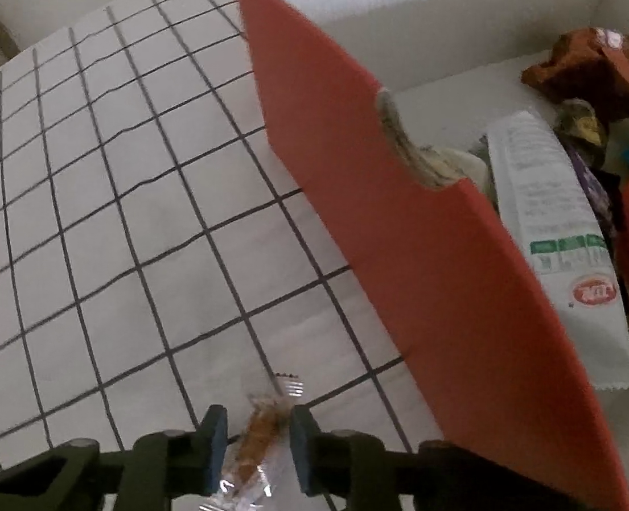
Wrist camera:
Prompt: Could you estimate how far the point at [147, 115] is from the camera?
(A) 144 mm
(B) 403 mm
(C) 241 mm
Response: C

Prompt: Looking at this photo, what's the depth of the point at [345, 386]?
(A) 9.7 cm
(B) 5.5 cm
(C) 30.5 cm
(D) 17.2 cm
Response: D

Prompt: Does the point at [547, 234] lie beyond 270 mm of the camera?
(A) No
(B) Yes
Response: A

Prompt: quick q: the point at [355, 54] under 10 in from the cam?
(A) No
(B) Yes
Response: B

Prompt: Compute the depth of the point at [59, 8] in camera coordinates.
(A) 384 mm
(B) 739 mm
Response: B

